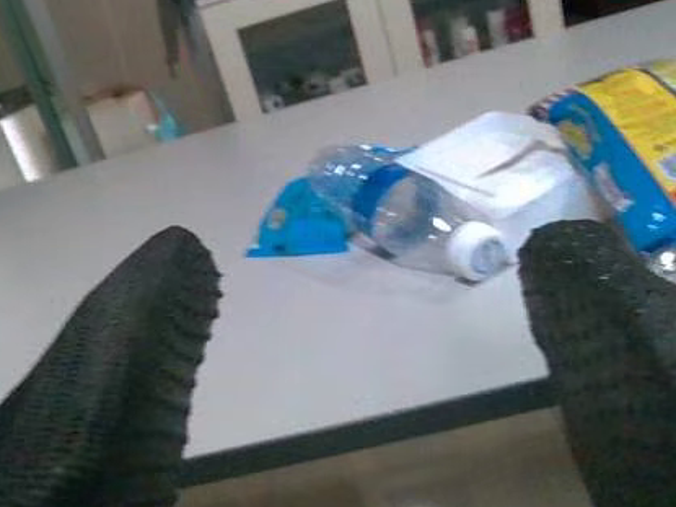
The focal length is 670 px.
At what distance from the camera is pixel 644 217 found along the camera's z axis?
11.97 inches

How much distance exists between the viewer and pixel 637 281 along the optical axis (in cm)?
7.8

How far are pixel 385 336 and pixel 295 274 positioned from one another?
107 mm

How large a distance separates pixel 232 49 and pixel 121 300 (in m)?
1.35

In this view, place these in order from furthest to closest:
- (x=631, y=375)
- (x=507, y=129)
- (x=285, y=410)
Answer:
(x=507, y=129), (x=285, y=410), (x=631, y=375)

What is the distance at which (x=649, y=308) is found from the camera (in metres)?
0.07

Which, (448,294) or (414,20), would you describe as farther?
(414,20)

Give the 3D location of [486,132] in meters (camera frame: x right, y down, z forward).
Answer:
(0.102, -0.084, 0.463)

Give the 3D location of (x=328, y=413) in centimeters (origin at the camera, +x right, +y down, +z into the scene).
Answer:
(-0.5, 6.8, 29.0)

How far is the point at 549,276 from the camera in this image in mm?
95

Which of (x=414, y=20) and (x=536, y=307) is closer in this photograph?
(x=536, y=307)

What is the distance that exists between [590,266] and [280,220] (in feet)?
1.31

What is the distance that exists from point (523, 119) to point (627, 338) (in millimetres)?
409

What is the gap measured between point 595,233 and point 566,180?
30.0 cm

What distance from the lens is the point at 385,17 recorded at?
1338 millimetres

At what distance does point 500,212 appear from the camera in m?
0.37

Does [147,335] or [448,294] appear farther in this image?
[448,294]

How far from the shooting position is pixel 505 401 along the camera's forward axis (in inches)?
10.87

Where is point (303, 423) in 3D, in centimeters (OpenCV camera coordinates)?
(-1.5, 7.2, 28.8)

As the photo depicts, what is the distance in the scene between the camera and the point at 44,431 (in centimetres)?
6.1

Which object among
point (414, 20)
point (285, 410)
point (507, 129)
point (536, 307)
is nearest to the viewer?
point (536, 307)

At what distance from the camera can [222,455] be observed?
0.28 meters
